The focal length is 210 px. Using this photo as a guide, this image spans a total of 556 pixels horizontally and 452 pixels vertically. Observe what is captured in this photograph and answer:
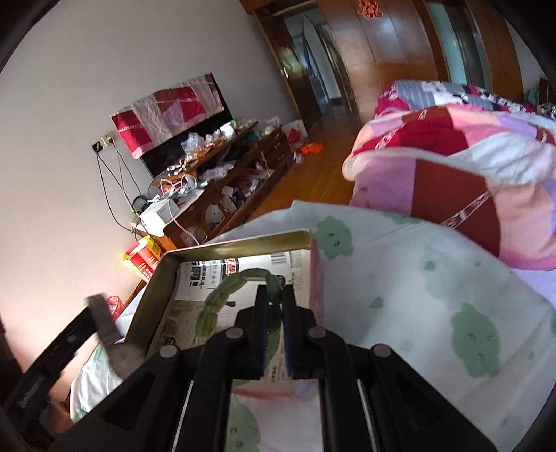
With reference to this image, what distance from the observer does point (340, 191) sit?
1378 millimetres

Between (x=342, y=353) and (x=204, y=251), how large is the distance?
216mm

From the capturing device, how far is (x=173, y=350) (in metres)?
0.07

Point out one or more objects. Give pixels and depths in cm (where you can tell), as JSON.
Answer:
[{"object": "watch band", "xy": [104, 323]}, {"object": "tin", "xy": [236, 245], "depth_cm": 23.6}, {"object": "green bracelet", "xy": [215, 299]}]

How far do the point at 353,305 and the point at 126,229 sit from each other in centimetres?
147.6

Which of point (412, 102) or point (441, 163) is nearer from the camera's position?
point (441, 163)

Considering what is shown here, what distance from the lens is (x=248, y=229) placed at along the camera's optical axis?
0.31 m

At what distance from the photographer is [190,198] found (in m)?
1.11

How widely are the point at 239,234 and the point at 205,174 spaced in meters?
1.12

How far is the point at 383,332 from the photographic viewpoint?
0.470ft

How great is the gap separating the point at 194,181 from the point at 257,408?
3.908ft

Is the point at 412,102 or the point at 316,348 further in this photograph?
the point at 412,102

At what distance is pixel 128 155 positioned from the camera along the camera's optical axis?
3.693ft

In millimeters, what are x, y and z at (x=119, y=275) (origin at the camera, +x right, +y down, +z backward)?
(-1040, 264, -1169)

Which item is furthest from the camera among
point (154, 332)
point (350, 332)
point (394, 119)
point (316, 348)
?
point (394, 119)

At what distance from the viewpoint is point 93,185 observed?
971 millimetres

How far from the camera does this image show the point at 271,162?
170.4 centimetres

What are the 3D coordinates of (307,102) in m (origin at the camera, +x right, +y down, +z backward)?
(0.568, -2.100, -2.815)
